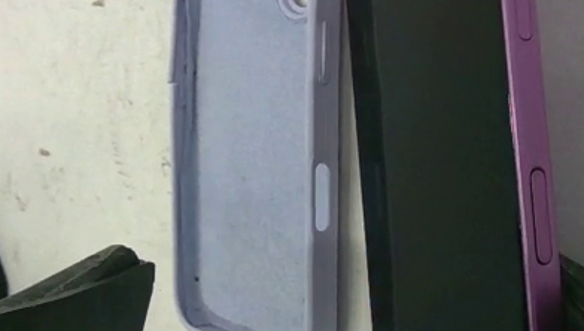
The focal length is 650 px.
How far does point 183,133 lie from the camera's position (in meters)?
0.248

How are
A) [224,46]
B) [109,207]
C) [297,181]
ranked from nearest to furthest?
[297,181] → [224,46] → [109,207]

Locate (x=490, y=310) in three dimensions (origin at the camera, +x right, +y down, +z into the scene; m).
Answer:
(0.038, 0.028, 0.121)

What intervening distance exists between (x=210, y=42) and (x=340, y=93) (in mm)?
67

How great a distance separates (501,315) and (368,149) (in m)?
0.061

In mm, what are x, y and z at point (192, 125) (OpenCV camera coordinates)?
(-36, -15, 247)

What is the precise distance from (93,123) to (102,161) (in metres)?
0.019

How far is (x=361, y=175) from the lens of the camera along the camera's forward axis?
0.564ft

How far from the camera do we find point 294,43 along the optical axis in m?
0.205

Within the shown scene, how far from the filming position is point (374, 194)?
0.542ft

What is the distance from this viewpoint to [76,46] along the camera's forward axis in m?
0.318

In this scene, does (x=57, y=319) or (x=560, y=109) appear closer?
(x=57, y=319)

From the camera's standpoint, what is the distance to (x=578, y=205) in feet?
0.461

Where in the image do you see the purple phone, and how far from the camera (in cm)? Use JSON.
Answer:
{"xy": [449, 137], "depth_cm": 13.2}

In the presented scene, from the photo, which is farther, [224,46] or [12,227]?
[12,227]

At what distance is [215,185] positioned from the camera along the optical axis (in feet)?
0.774

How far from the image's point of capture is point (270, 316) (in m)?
0.213

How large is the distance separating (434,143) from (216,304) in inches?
4.92
